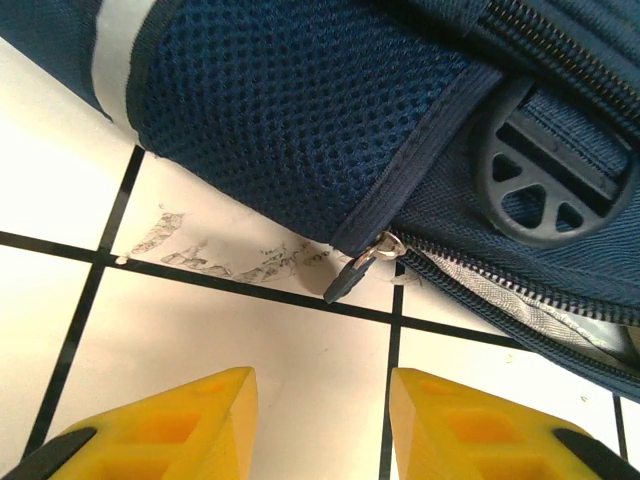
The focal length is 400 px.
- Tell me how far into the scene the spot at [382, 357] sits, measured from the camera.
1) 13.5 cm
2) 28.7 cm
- 1) 13.5 cm
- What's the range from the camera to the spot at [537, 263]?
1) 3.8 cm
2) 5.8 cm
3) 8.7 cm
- 3) 8.7 cm
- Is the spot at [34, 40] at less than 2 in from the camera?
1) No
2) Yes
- 1) No
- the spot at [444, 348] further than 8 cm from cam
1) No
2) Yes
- 2) Yes
